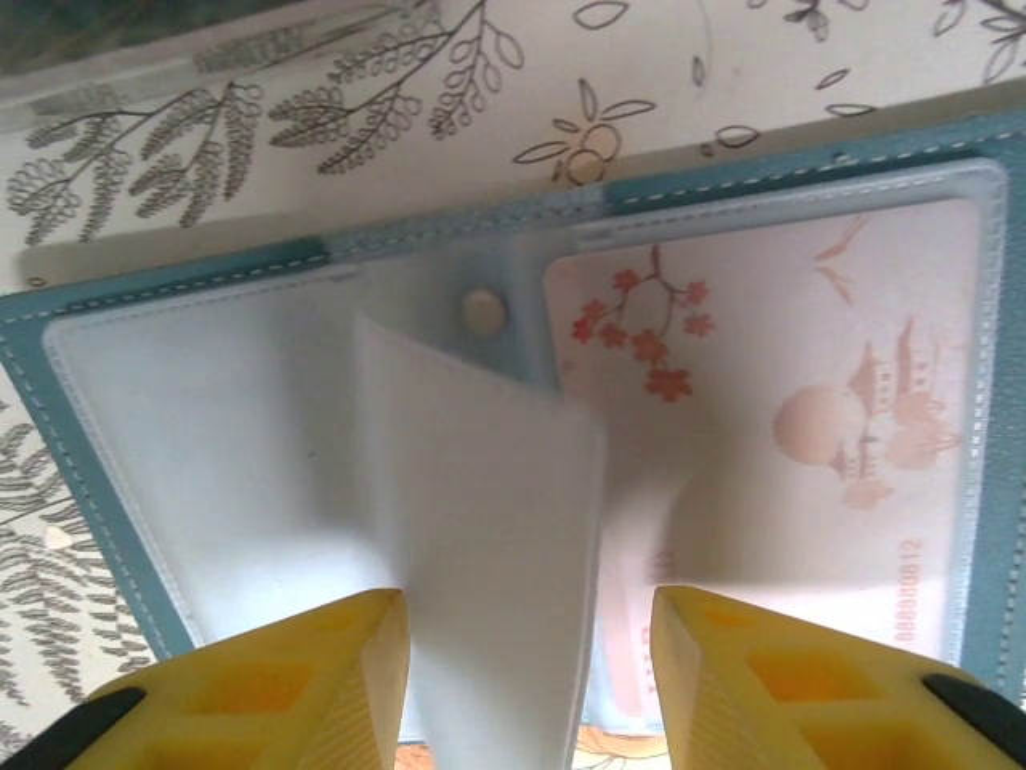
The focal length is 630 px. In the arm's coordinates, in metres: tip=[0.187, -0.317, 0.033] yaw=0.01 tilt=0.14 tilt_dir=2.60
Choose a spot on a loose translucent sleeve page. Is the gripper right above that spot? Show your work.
Loose translucent sleeve page: at (480, 514)
Where the gripper would land: (534, 587)
Gap right in the picture ≈ -0.009 m
Gap up in the picture ≈ 0.012 m
Picture right, in the arm's axes = (cos(yaw), sin(yaw)) = (cos(0.01), sin(0.01)) = (1.000, 0.010)
Picture up, in the arm's axes = (-sin(yaw), cos(yaw)) = (-0.010, 1.000)
Move = gap right × picture right + gap up × picture up = -0.009 × (1.000, 0.010) + 0.012 × (-0.010, 1.000) = (-0.009, 0.012) m
Target = tip + move = (0.187, -0.317) + (-0.009, 0.012) = (0.178, -0.305) m
Length of the move = √((-0.009)² + 0.012²) = 0.015 m
Lined up (within 0.02 m)? 0.015 < 0.02, so yes
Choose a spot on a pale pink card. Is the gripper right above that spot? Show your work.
Pale pink card: at (770, 401)
Where the gripper would land: (534, 587)
Gap right in the picture ≈ 0.033 m
Gap up in the picture ≈ 0.030 m
Picture right, in the arm's axes = (cos(yaw), sin(yaw)) = (cos(0.01), sin(0.01)) = (1.000, 0.010)
Picture up, in the arm's axes = (-sin(yaw), cos(yaw)) = (-0.010, 1.000)
Move = gap right × picture right + gap up × picture up = 0.033 × (1.000, 0.010) + 0.030 × (-0.010, 1.000) = (0.033, 0.030) m
Target = tip + move = (0.187, -0.317) + (0.033, 0.030) = (0.220, -0.287) m
Length of the move = √(0.033² + 0.030²) = 0.045 m
Lined up (within 0.02 m)? 0.045 ≥ 0.02, so no
